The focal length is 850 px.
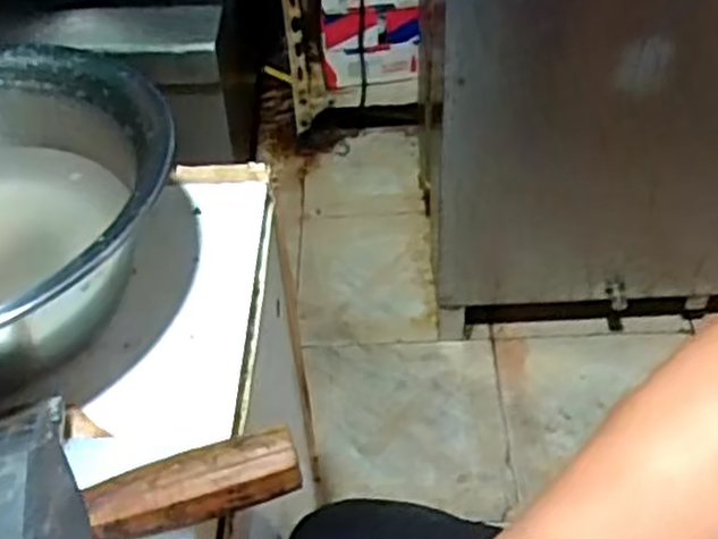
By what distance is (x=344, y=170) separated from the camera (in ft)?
5.534

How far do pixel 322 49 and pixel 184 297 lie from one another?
116.8 cm

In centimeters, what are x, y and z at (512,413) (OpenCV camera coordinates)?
(21.6, 20.3, 121.8)

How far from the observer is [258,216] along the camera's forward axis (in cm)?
56.1

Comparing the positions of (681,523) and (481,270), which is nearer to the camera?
(681,523)

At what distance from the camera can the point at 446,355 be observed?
130.8 cm

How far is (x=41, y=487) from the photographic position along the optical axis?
0.202 meters

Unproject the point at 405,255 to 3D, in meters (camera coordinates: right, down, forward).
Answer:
(0.080, -0.024, 1.470)

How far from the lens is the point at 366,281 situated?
144.1 cm

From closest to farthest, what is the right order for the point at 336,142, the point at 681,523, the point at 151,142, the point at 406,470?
the point at 681,523
the point at 151,142
the point at 406,470
the point at 336,142

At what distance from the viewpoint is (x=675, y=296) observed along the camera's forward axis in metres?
1.281

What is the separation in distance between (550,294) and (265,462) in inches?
37.46

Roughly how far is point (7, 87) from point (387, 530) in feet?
1.221

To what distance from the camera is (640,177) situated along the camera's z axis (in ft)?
3.692

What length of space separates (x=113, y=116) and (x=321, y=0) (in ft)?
3.644

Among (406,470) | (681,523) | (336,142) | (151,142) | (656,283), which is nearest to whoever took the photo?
(681,523)

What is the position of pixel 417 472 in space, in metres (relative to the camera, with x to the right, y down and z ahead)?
(0.077, 0.266, 1.131)

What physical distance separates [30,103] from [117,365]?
19.4 cm

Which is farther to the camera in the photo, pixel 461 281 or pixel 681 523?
pixel 461 281

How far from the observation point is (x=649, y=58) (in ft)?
3.324

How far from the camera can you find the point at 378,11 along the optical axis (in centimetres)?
160.8

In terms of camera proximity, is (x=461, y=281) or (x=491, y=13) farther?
(x=461, y=281)

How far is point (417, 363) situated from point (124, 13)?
703 mm
